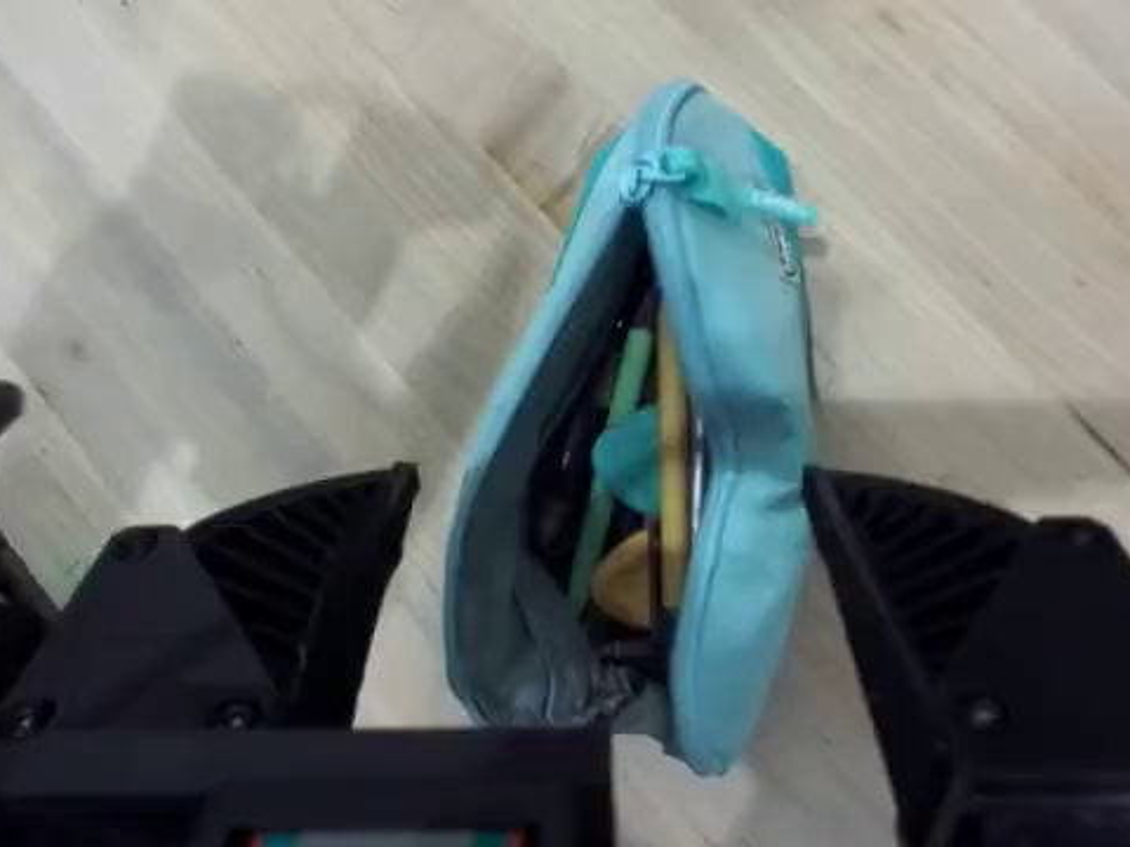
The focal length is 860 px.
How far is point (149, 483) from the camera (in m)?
0.39
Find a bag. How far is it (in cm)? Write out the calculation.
Location: (688, 212)
Edges: (497, 382), (807, 454)
Span in pixels = √((807 − 497)² + (454 − 382)²) = 318 px
Physical span ≈ 9.8 cm
Distance from the camera = focal length × physical span ÷ span in pixels = 860 × 9.8 ÷ 318 = 26.5 cm
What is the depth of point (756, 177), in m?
0.29
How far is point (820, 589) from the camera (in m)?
0.33
